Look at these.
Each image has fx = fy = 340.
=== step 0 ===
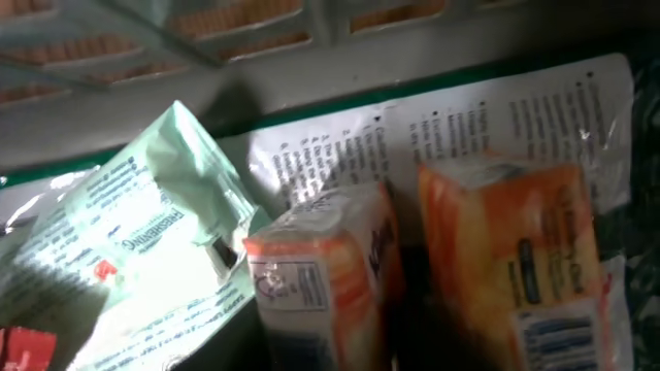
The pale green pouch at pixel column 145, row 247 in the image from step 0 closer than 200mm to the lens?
yes
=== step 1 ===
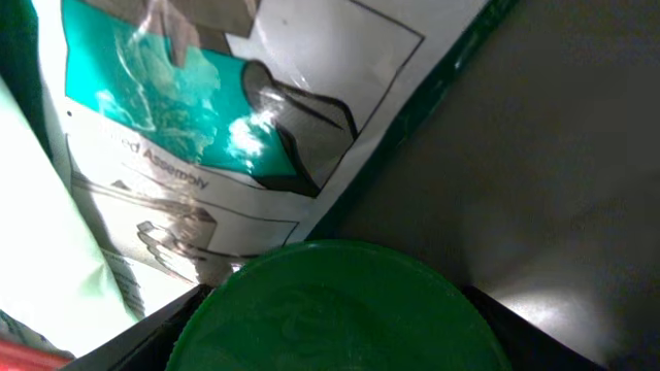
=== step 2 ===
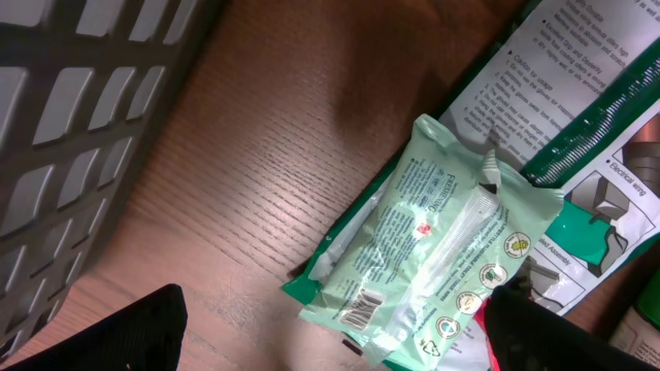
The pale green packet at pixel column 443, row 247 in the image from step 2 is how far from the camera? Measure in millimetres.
around 165mm
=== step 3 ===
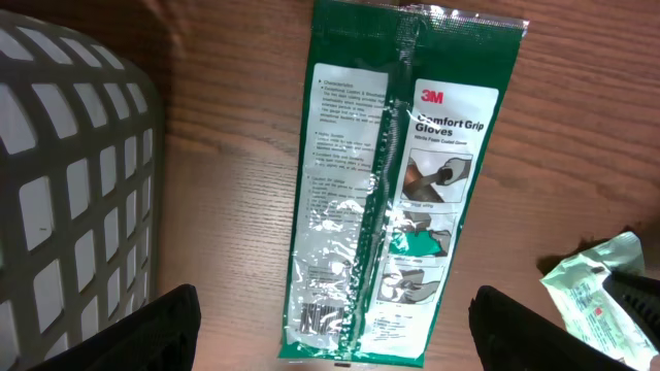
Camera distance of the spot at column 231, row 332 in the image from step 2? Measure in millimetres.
around 238mm
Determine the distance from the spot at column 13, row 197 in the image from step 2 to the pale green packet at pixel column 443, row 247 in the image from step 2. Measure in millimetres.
around 168mm
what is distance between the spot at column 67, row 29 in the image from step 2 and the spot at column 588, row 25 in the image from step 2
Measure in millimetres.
around 199mm
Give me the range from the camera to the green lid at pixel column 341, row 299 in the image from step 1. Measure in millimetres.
around 70mm
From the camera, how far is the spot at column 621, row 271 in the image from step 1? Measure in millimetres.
around 76mm
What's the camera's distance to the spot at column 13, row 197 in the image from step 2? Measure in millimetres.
around 103mm
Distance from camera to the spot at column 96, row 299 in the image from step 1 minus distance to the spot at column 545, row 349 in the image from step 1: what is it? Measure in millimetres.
around 27mm
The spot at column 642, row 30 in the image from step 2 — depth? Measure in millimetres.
around 149mm
